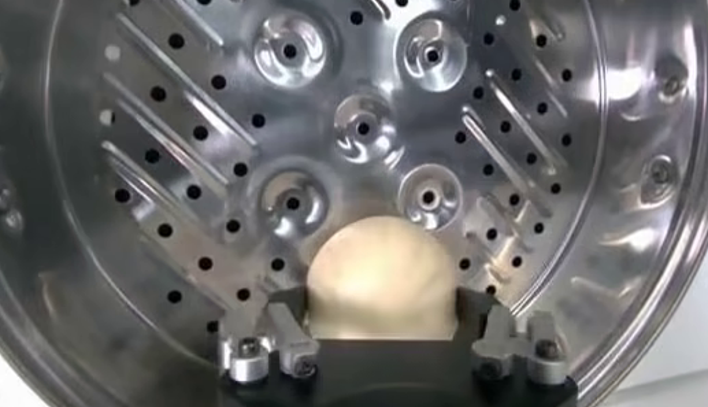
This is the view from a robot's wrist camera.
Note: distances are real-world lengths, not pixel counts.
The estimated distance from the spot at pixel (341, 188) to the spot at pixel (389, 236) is 3.5 cm.
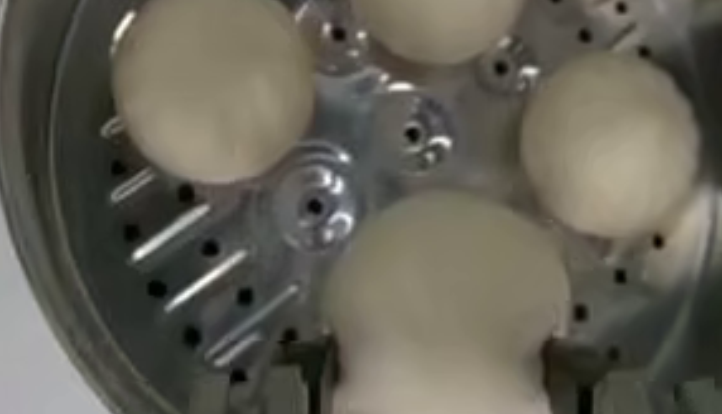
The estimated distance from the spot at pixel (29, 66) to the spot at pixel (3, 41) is 1.3 cm.
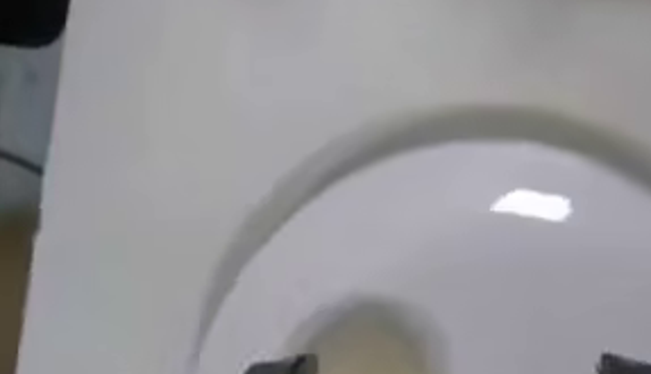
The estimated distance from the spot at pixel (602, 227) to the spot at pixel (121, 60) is 27.8 cm.
